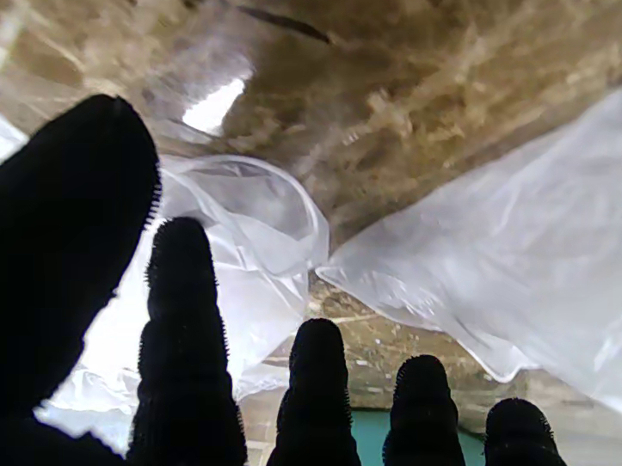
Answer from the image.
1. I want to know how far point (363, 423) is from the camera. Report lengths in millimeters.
369 mm
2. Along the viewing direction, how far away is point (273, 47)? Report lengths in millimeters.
97 mm
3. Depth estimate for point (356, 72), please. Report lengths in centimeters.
9.9 cm
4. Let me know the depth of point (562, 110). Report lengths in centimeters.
9.9 cm
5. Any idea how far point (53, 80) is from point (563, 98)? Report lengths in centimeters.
11.8 cm
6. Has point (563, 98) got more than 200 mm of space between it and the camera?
no
